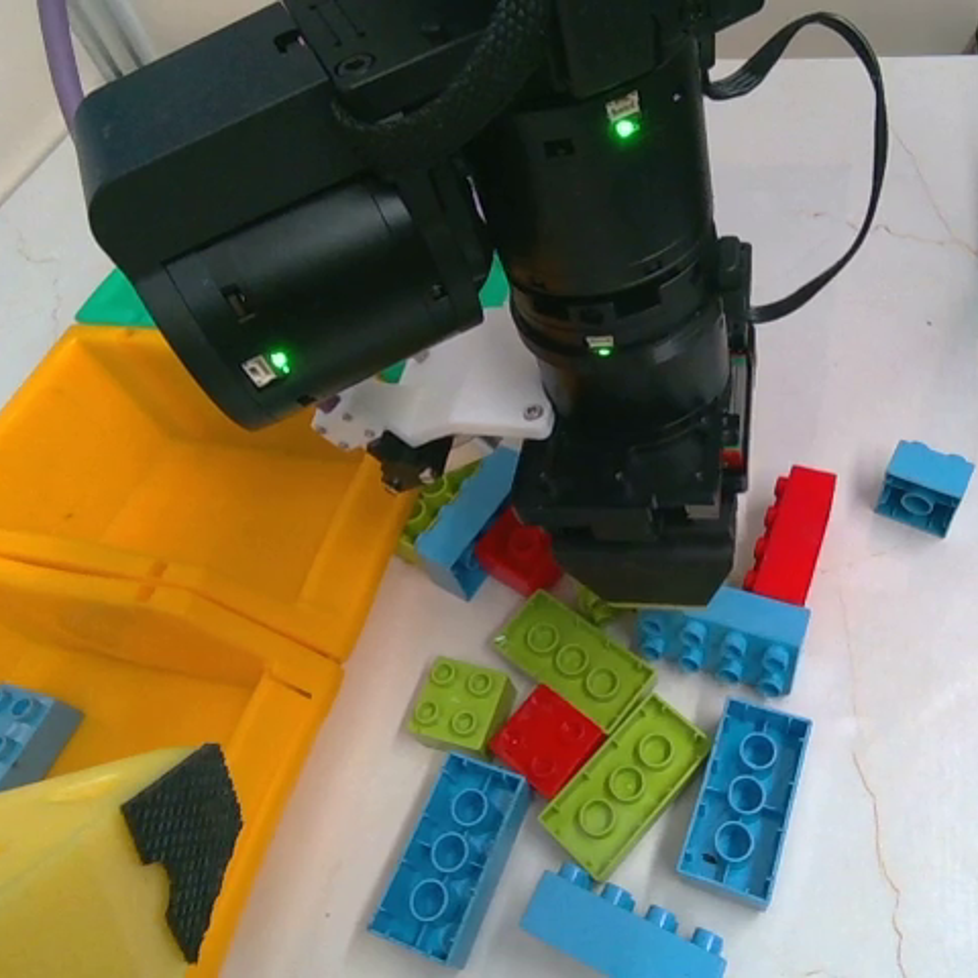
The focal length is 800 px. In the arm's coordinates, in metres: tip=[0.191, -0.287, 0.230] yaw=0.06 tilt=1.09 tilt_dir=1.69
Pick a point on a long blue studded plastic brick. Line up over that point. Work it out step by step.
Long blue studded plastic brick: pixel (761, 744)
Going straight down, the gripper lands at: (700, 962)
Gap right in the image ≈ 0.026 m
Gap up in the image ≈ 0.071 m
Image right, in the arm's axes = (cos(yaw), sin(yaw)) = (cos(0.06), sin(0.06)) = (0.998, 0.060)
Image up, in the arm's axes = (-sin(yaw), cos(yaw)) = (-0.060, 0.998)
Move = gap right * image right + gap up * image up = 0.026 * (0.998, 0.060) + 0.071 * (-0.060, 0.998) = (0.022, 0.072) m
Target = tip + move = (0.191, -0.287) + (0.022, 0.072) = (0.213, -0.215) m
Length of the move = sqrt(0.022^2 + 0.072^2) = 0.075 m
Already lined up (within 0.02 m)? 0.075 >= 0.02, so no
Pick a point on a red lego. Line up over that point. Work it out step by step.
Red lego: pixel (549, 738)
Going straight down, the gripper lands at: (700, 962)
Gap right in the image ≈ -0.052 m
Gap up in the image ≈ 0.076 m
Image right, in the arm's axes = (cos(yaw), sin(yaw)) = (cos(0.06), sin(0.06)) = (0.998, 0.060)
Image up, in the arm's axes = (-sin(yaw), cos(yaw)) = (-0.060, 0.998)
Move = gap right * image right + gap up * image up = -0.052 * (0.998, 0.060) + 0.076 * (-0.060, 0.998) = (-0.056, 0.073) m
Target = tip + move = (0.191, -0.287) + (-0.056, 0.073) = (0.135, -0.214) m
Length of the move = sqrt((-0.056)^2 + 0.073^2) = 0.092 m
Already lined up (within 0.02 m)? 0.092 >= 0.02, so no
